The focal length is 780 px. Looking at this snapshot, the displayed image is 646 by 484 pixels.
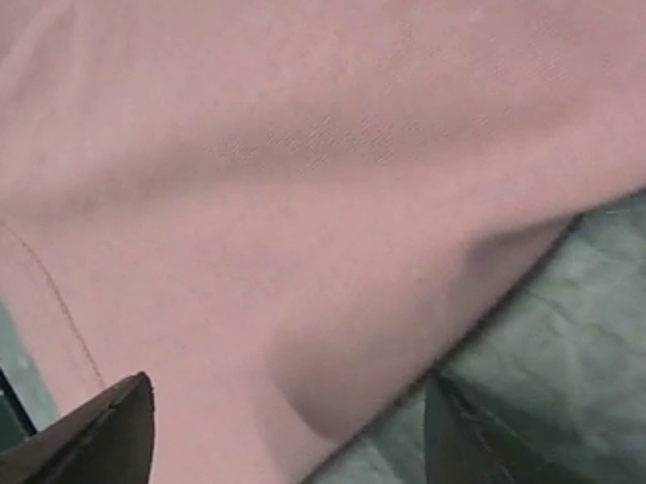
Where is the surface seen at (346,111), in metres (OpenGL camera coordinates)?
(0.004, 0.024, -0.147)

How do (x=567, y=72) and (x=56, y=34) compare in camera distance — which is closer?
(x=567, y=72)

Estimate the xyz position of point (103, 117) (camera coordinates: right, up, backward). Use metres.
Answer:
(-0.054, 0.030, -0.191)

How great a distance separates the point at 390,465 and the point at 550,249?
6.1 centimetres

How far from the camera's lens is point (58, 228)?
217 mm

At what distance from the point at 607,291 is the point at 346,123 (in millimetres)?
56

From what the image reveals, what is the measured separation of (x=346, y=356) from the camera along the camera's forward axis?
0.157 metres

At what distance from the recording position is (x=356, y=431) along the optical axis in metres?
0.161

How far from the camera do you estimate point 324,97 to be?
0.490 ft

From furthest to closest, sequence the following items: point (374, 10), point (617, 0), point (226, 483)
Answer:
point (226, 483) → point (374, 10) → point (617, 0)

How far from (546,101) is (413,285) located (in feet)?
0.129

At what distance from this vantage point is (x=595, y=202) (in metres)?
0.116

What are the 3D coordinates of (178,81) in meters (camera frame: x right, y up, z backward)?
(-0.032, 0.035, -0.172)

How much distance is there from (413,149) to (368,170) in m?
0.011

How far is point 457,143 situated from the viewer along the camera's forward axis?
0.131m

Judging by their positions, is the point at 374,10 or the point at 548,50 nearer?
the point at 548,50

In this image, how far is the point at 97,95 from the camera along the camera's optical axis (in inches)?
7.56

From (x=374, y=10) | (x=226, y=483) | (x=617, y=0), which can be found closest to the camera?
(x=617, y=0)

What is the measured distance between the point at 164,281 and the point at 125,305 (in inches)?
0.78

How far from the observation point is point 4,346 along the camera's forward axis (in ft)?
0.876

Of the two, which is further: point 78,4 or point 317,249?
point 78,4

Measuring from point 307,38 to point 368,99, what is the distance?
0.018m

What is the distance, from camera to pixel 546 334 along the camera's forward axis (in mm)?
132
